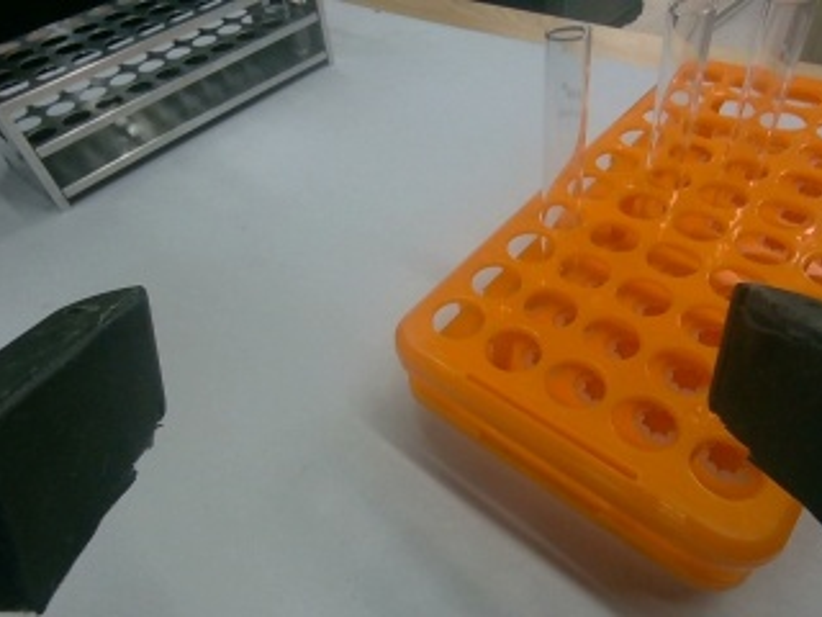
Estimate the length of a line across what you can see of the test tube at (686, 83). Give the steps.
Real size ~ 1.6 cm
Endpoints: (659, 80), (702, 86)
Size in the image = sqrt((702 - 659)**2 + (86 - 80)**2) = 43 px
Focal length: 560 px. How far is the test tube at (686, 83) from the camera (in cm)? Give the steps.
Depth = focal length * real size / size in the image = 560 * 1.6 / 43 = 20.8 cm
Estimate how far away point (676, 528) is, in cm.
14.1
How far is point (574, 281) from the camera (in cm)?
20.5
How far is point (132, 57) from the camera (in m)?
0.352
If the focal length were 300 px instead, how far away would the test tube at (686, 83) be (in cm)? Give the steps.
Depth = focal length * real size / size in the image = 300 * 1.6 / 43 = 11.2 cm
